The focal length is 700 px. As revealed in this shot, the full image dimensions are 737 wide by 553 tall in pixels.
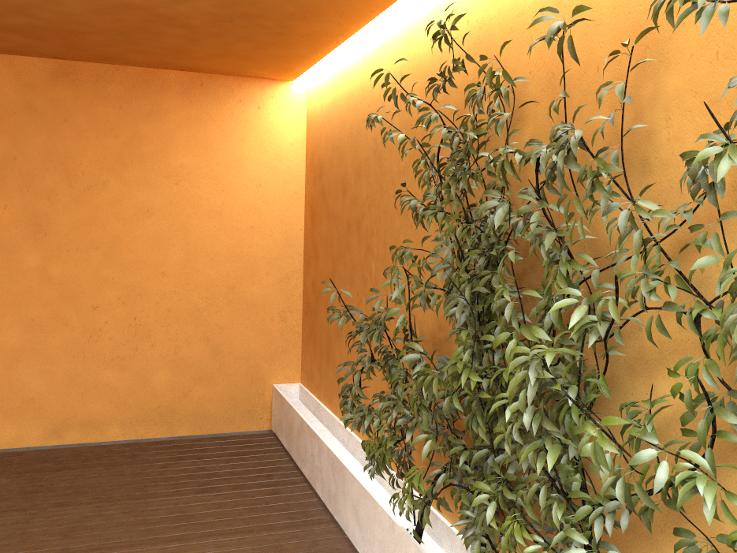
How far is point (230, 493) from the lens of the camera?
4.64m

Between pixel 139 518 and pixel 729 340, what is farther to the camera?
pixel 139 518

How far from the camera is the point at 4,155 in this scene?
17.2 ft

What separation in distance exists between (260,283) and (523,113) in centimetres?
362

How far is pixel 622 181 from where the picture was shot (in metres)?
2.22

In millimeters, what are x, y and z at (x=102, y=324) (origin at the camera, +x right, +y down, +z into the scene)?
(-2123, 384, 5570)

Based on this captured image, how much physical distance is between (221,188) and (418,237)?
2587 mm

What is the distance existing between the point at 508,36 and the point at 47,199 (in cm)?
395

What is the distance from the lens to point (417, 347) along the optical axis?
250 centimetres

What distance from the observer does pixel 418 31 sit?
3734 millimetres

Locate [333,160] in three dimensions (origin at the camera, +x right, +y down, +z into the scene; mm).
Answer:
(-260, -865, 5211)

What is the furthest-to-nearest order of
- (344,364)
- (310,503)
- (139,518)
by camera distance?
(310,503), (139,518), (344,364)

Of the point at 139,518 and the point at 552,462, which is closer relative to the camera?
the point at 552,462

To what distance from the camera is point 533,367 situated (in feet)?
5.94

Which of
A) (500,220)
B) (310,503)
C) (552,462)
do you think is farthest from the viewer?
(310,503)

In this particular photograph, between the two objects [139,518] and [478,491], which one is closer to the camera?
[478,491]

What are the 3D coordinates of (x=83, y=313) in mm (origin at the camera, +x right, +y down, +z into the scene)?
(-2258, 293, 5513)

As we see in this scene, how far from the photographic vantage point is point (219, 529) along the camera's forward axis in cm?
410

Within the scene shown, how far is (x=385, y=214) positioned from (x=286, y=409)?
212 cm

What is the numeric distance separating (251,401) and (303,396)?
45 centimetres

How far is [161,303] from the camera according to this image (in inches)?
225

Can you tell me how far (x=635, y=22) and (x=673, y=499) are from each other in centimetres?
140

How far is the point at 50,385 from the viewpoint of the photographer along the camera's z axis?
215 inches
